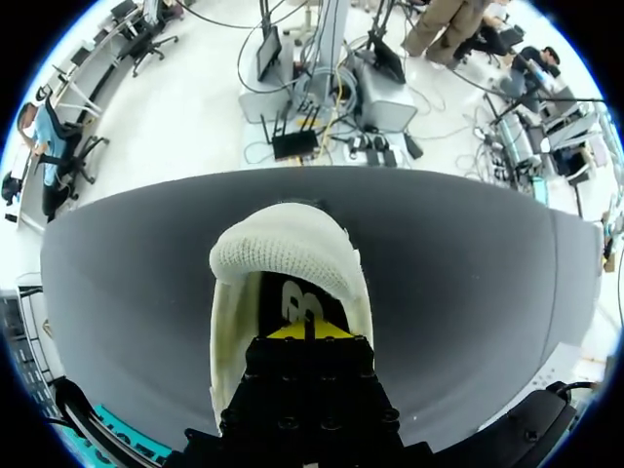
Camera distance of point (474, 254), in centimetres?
I'd say 17.1 cm.

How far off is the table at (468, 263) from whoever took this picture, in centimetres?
Its depth is about 17.0 cm.

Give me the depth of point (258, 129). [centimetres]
It's about 85.9 cm away.

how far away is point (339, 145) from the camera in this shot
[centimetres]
It's about 84.4 cm away.

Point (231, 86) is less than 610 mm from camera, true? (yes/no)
no

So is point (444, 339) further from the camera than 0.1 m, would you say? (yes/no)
yes

